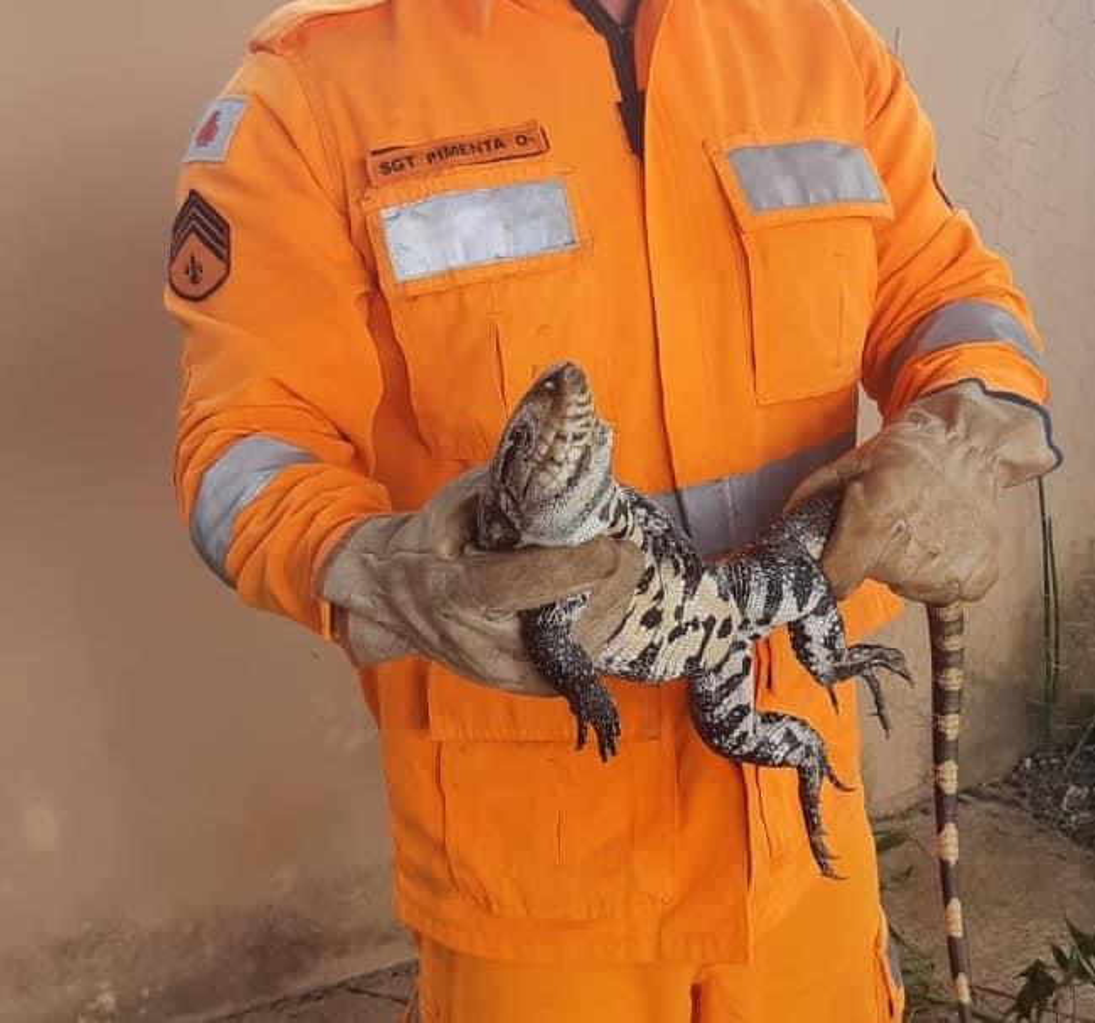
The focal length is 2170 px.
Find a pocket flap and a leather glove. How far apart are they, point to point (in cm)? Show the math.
Pocket flap: pixel (527, 713), depth: about 152.0 cm
Leather glove: pixel (464, 589), depth: about 129.9 cm
Difference across the image: about 10.1 cm
Depth difference = 152.0 - 129.9 = 22.1 cm
Total distance = sqrt(difference across the image^2 + depth difference^2) = sqrt(10.1^2 + 22.1^2) = 24.3 cm
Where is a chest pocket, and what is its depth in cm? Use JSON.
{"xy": [481, 292], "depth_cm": 149.2}
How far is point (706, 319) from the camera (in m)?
1.532
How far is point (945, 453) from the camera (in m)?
1.484
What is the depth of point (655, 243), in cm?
150.5
